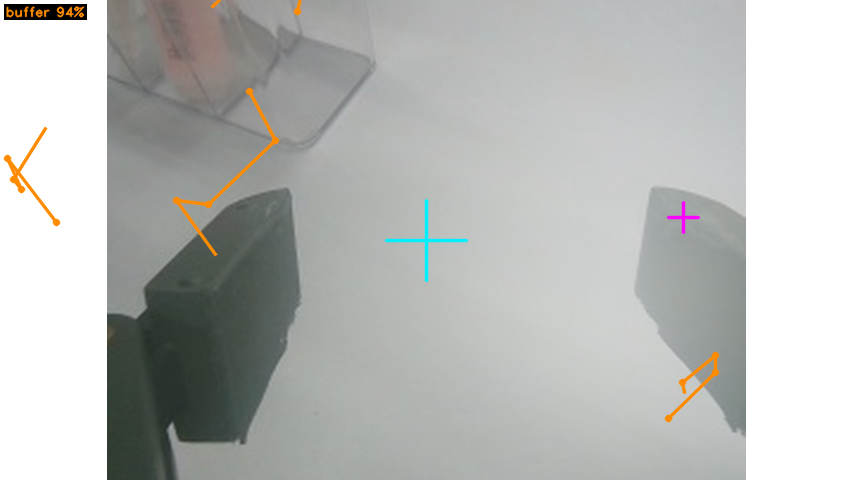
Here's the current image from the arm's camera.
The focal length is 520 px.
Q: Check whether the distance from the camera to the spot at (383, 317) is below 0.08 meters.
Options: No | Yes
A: No
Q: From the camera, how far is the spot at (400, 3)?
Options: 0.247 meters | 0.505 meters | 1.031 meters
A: 0.247 meters
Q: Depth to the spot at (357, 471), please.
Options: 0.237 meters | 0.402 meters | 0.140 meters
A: 0.140 meters
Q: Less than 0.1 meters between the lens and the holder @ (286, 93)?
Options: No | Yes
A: No
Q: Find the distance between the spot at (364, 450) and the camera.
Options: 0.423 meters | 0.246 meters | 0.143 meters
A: 0.143 meters
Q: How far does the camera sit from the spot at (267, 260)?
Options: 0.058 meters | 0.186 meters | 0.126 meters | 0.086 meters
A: 0.086 meters
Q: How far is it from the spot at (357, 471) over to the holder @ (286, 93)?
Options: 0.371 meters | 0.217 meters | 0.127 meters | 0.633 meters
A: 0.127 meters
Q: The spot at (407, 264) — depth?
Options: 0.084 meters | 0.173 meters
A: 0.173 meters
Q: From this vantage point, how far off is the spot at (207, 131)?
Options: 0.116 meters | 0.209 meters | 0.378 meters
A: 0.209 meters
